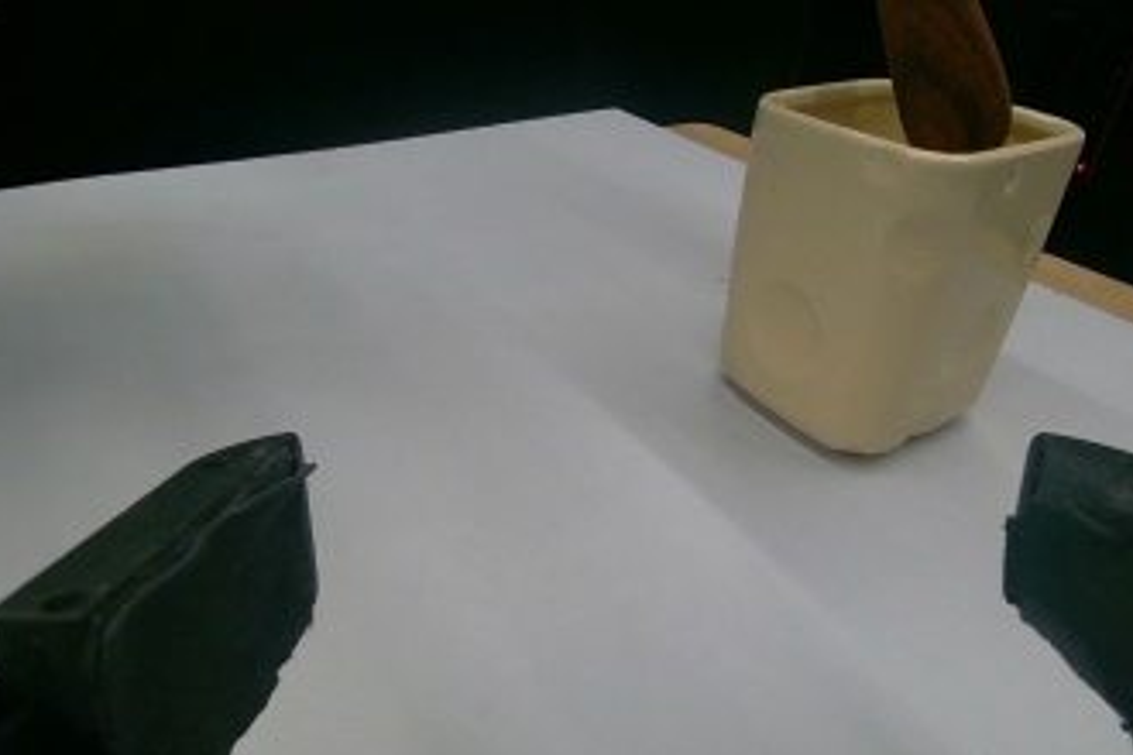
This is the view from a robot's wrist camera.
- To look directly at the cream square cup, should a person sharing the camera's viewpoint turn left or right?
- right
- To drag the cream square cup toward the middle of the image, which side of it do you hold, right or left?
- left
